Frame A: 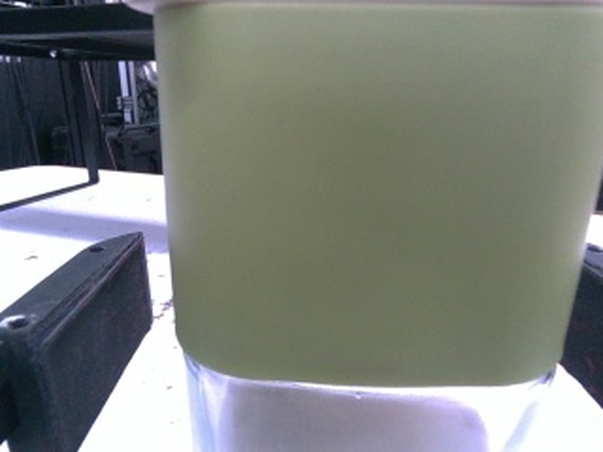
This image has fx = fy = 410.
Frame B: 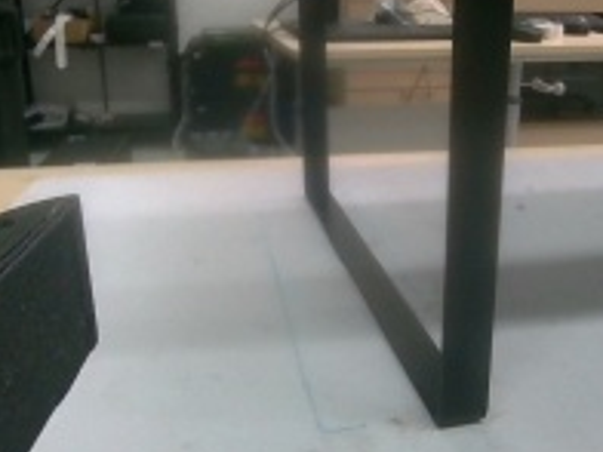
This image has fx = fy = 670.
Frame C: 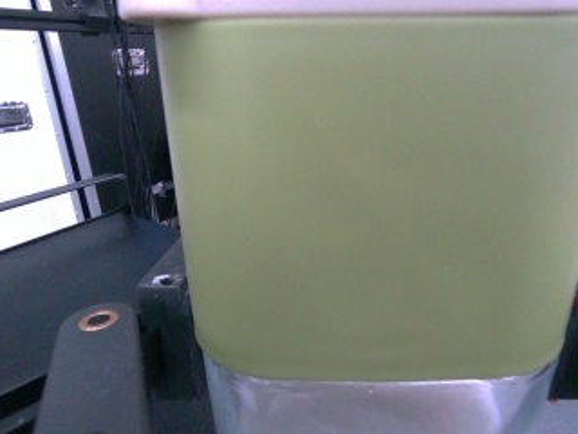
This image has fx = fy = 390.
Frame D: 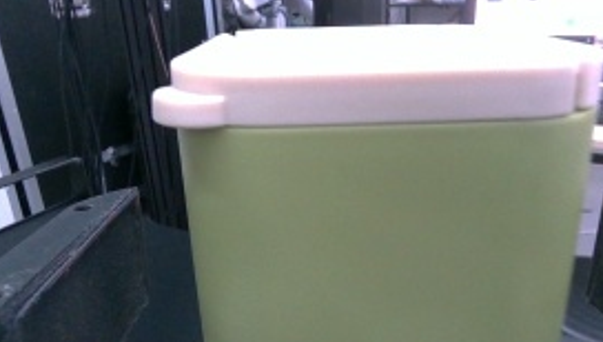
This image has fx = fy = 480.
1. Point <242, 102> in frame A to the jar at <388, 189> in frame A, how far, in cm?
It's about 1.7 centimeters.
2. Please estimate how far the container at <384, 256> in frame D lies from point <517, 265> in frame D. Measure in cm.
Around 1.8 centimeters, point to point.
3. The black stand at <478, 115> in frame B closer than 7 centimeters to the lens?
No.
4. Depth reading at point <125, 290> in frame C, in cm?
I'd say 22.9 centimeters.
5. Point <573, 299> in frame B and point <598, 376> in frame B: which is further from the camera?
Probably point <573, 299> in frame B.
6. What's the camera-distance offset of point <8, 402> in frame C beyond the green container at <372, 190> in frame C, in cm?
About 10.7 centimeters further away.
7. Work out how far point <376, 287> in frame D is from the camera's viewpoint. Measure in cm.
The camera is 6.5 centimeters from point <376, 287> in frame D.
